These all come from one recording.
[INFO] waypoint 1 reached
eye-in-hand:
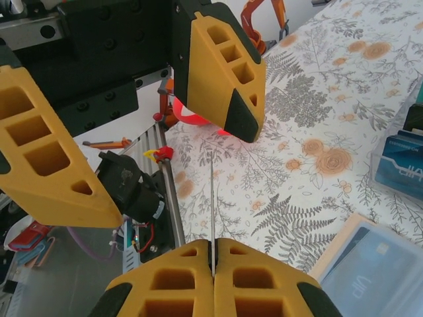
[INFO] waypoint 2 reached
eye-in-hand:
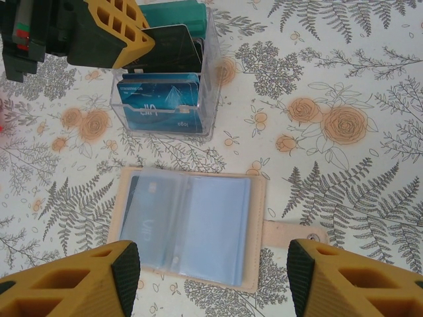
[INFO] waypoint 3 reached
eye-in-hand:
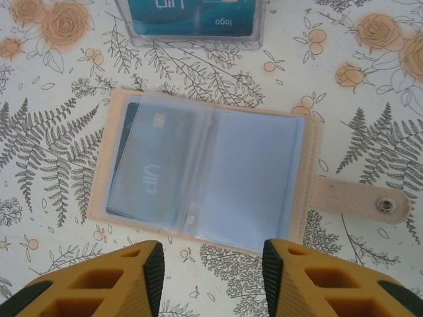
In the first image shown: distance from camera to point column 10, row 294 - 0.658 metres
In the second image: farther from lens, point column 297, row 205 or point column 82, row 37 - point column 297, row 205
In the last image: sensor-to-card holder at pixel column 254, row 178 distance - 0.184 metres
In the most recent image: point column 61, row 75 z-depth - 0.222 metres
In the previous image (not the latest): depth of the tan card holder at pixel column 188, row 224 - 0.255 metres
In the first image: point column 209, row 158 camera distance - 0.515 metres
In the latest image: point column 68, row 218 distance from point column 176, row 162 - 0.100 metres
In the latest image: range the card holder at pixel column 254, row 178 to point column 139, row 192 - 0.087 metres
